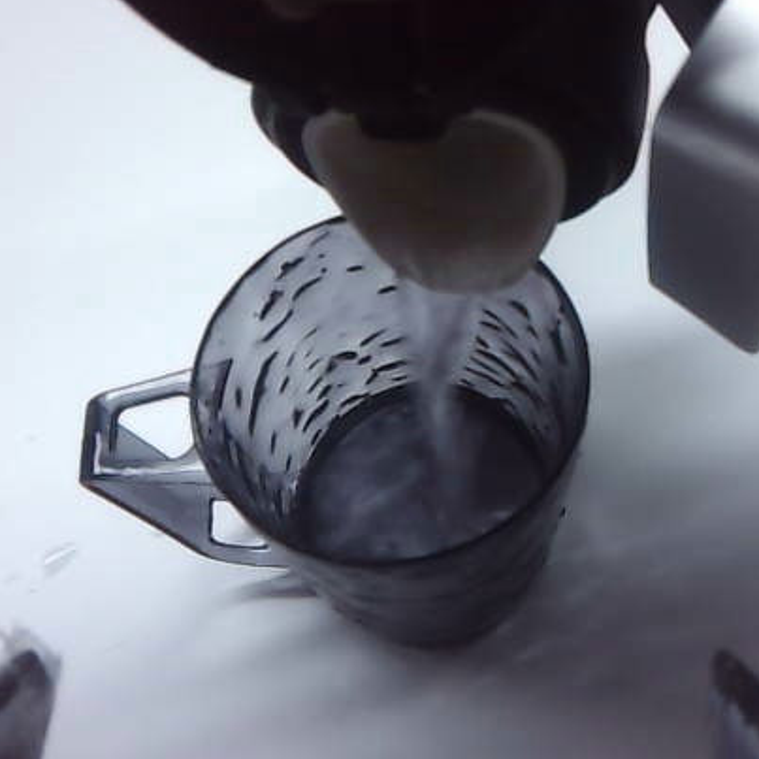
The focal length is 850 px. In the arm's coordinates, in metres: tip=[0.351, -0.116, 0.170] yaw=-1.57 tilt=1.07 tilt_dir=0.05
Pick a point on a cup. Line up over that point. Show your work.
Cup: at (422, 535)
Where the gripper would land: below the image
Error right in the image ≈ -0.011 m
Error up in the image ≈ 0.063 m
Image right, in the arm's axes = (cos(yaw), sin(yaw)) = (cos(-1.57), sin(-1.57)) = (0.001, -1.000)
Image up, in the arm's axes = (-sin(yaw), cos(yaw)) = (1.000, 0.001)
Move = error right * image right + error up * image up = -0.011 * (0.001, -1.000) + 0.063 * (1.000, 0.001) = (0.063, 0.011) m
New position = tip + move = (0.351, -0.116) + (0.063, 0.011) = (0.414, -0.105) m
Length of the move = sqrt(0.063^2 + 0.011^2) = 0.064 m
Lined up already (within 0.02 m)? 0.064 >= 0.02, so no
